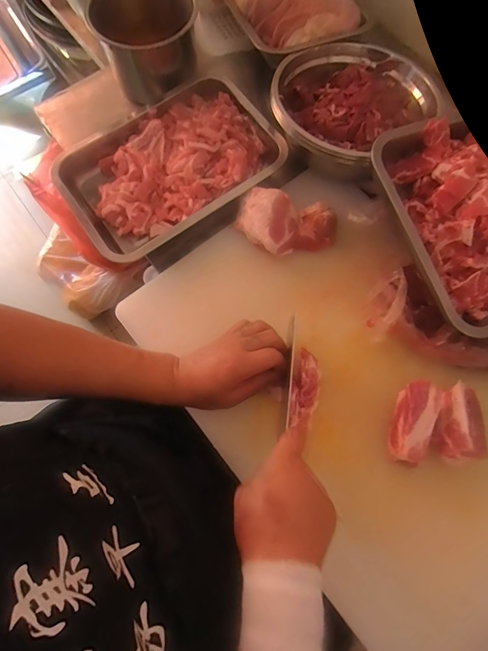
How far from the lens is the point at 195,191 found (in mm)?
547

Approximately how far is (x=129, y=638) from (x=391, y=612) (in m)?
0.320

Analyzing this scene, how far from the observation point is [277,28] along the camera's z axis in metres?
0.582

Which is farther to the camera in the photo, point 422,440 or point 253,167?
point 253,167

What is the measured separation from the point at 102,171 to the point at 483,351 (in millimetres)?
590

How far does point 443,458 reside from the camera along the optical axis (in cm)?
43.7

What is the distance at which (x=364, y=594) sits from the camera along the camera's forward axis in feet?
1.389

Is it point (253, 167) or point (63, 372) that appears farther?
point (253, 167)

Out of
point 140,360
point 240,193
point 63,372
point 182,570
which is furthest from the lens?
point 240,193

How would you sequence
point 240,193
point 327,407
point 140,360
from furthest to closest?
1. point 240,193
2. point 327,407
3. point 140,360

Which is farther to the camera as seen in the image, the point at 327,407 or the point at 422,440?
the point at 327,407

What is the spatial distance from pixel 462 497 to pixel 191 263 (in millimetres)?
443

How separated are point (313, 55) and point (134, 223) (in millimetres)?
362

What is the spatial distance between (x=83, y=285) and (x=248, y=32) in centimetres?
86.2

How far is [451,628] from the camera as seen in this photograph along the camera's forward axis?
0.388 meters

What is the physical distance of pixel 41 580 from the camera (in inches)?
7.71

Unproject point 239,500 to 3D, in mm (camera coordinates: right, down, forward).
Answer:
(-4, 156, 335)

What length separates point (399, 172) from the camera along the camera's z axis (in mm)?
479

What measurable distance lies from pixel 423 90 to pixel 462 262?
25.8 centimetres

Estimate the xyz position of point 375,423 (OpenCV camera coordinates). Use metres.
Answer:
(0.163, 0.121, 0.467)

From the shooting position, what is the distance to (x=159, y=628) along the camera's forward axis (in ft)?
0.856

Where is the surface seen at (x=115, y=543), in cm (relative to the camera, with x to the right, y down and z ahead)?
(-9.0, 15.3, 26.5)

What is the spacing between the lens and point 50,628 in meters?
0.189
